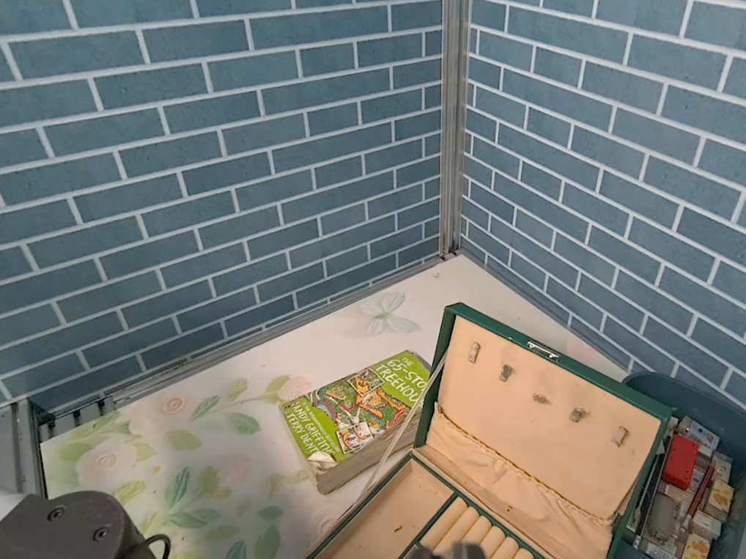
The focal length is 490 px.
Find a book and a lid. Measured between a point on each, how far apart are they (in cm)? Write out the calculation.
Book: pixel (342, 420), depth ≈ 62.8 cm
Lid: pixel (538, 431), depth ≈ 50.4 cm
Offset in the image plane ≈ 22.4 cm
Depth offset = 62.8 − 50.4 = 12.4 cm
Straight-line distance = √(offset in the image plane² + depth offset²) = √(22.4² + 12.4²) = 25.6 cm
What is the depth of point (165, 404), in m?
0.68
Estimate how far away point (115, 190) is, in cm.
62.8
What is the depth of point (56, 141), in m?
0.57
